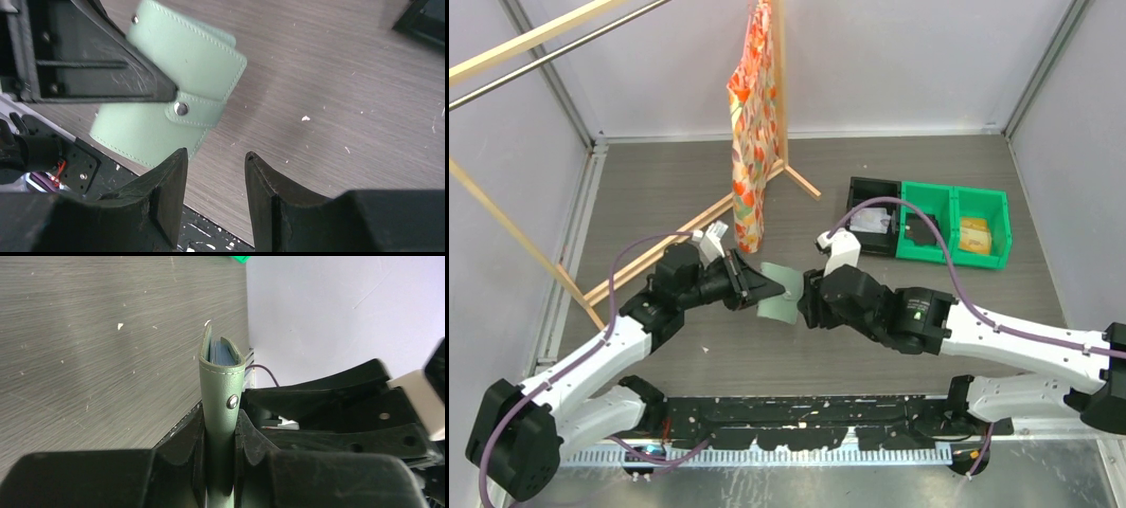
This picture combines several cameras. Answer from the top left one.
Give the along-axis distance from the fingertip plane to the card holder at [202, 60]. Round it.
=> 0.05 m.
